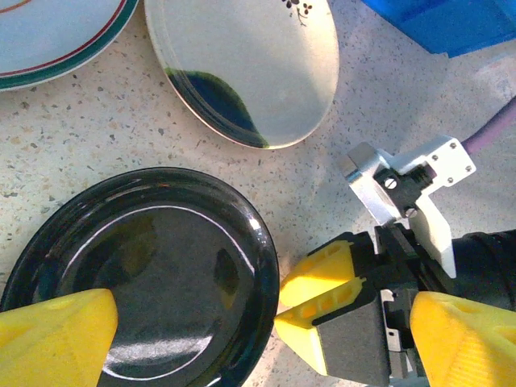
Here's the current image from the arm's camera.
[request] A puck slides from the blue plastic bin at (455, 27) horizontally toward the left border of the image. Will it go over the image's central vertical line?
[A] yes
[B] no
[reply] A
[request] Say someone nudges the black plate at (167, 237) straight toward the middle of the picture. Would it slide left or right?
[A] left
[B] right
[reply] B
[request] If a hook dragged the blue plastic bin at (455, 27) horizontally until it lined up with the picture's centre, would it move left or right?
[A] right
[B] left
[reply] B
